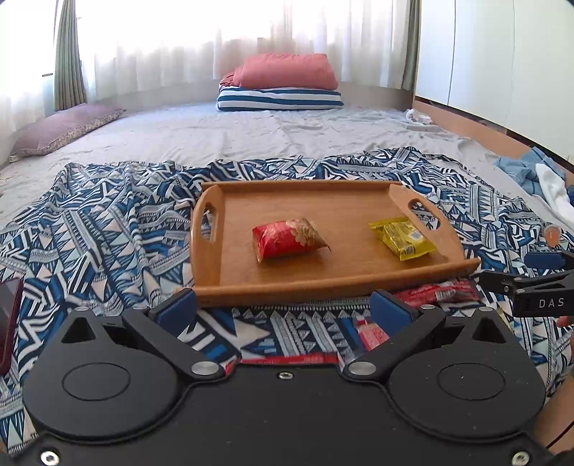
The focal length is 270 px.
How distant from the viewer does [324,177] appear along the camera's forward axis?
21.35 inches

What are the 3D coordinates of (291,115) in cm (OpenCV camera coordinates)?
(2.7, -48.8, 111.1)

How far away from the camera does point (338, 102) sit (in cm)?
129.1

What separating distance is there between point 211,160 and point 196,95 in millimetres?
1116

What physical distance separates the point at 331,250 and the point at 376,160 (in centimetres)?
41.9

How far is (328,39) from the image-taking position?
138.1 cm

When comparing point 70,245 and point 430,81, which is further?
point 430,81

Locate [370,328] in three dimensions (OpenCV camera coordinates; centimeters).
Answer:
(8.1, 9.8, 23.4)

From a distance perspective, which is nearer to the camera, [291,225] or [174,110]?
[291,225]

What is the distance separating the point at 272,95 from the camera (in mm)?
1187

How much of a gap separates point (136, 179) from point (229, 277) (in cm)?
36.5

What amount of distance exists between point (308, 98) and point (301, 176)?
877mm

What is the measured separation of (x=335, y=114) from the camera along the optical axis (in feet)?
3.80

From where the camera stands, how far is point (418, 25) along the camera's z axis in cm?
125.3

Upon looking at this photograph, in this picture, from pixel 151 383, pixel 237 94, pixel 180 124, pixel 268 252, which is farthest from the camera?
pixel 237 94

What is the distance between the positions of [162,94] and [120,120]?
1.127 feet

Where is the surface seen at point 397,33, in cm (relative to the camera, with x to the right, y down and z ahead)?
(76.3, -131.8, 136.3)

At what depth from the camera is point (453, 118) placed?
1.15 m

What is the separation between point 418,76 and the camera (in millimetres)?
1377

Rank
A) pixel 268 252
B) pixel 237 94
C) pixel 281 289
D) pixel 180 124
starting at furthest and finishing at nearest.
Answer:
1. pixel 237 94
2. pixel 180 124
3. pixel 268 252
4. pixel 281 289

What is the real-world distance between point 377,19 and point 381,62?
1.049 feet

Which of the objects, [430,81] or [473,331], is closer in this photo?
[473,331]

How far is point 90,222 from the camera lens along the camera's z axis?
14.38 inches
